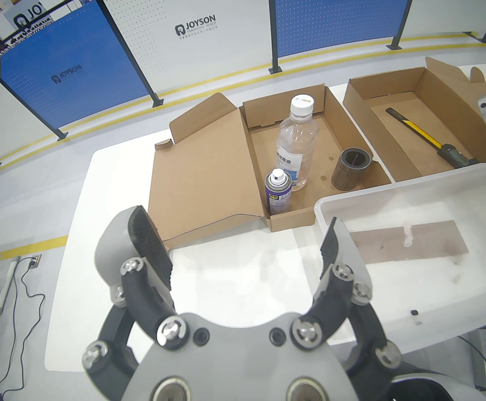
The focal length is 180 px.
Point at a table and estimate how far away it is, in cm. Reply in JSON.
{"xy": [114, 171], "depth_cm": 53.0}
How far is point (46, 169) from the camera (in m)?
2.104
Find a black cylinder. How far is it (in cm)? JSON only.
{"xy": [351, 169], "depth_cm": 31.1}
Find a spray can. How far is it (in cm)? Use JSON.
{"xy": [279, 191], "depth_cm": 28.9}
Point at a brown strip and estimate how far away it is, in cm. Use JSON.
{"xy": [399, 242], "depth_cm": 30.5}
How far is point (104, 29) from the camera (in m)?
1.590
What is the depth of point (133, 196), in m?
0.468
